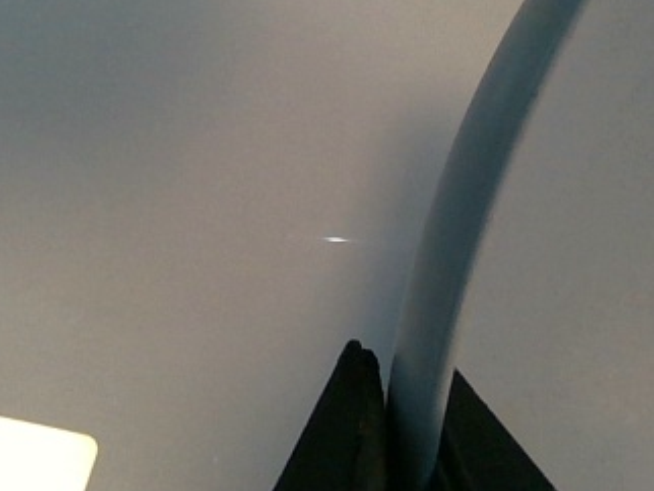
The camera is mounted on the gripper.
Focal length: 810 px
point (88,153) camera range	37 centimetres
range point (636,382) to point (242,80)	32 centimetres
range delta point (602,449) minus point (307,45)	-31 centimetres
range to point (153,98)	39 centimetres
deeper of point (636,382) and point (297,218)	point (297,218)
